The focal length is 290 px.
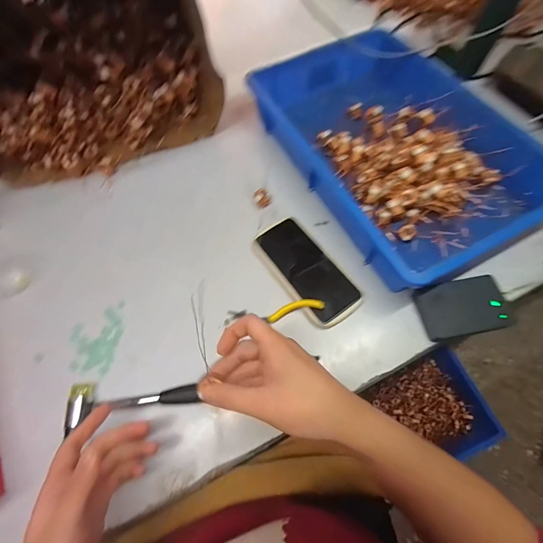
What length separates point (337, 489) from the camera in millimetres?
343

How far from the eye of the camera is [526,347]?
100.0 cm

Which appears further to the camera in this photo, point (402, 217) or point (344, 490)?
point (402, 217)

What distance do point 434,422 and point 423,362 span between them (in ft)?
0.57

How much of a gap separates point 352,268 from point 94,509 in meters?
0.39

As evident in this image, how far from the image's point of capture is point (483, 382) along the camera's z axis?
1006mm

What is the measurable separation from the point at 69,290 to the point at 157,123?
31.7 cm

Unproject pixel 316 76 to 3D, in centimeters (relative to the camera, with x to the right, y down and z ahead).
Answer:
(8.2, -35.4, 52.1)

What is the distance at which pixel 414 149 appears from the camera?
0.40 m

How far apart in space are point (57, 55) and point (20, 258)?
0.30 m

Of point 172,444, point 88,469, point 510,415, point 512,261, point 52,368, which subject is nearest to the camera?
point 88,469

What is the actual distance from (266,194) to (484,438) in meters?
0.93

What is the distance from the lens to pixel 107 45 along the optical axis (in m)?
0.45

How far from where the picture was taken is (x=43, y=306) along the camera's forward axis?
15.35 inches

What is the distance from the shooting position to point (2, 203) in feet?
1.50

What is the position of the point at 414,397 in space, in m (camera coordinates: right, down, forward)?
(0.439, 0.384, 0.879)

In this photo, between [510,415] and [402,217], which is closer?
[402,217]

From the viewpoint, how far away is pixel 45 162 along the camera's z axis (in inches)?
18.61

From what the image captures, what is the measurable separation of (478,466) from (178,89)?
1.29 meters

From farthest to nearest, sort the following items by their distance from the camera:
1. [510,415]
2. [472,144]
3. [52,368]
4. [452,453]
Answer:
[510,415] → [452,453] → [472,144] → [52,368]

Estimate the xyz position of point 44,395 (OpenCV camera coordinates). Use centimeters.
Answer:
(-27.3, 14.9, 34.5)

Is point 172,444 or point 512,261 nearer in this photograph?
point 172,444

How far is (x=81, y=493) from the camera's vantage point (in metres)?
0.22
